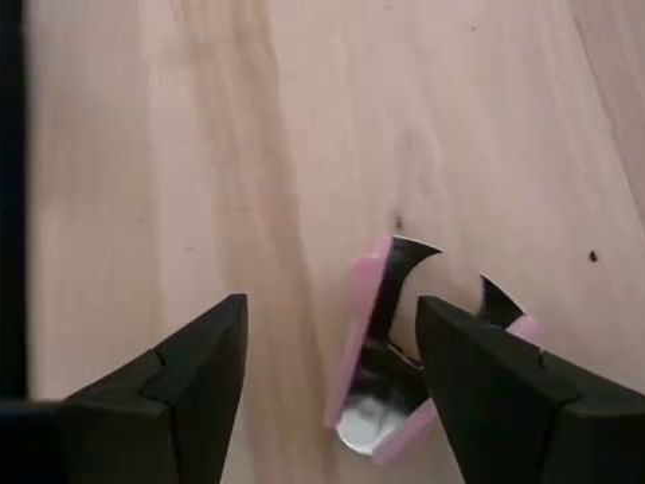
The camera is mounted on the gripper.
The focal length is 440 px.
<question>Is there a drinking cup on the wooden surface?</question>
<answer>No, there is no cup on the wooden surface.</answer>
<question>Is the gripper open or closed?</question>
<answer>It is open.</answer>
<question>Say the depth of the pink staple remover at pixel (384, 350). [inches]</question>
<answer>I'd say 4.9 inches.</answer>
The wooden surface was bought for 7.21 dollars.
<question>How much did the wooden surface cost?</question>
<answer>7.21 dollars</answer>
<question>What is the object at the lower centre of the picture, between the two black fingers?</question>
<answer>A pink staple remover</answer>
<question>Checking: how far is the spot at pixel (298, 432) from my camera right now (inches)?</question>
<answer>Its depth is about 4.8 inches.</answer>
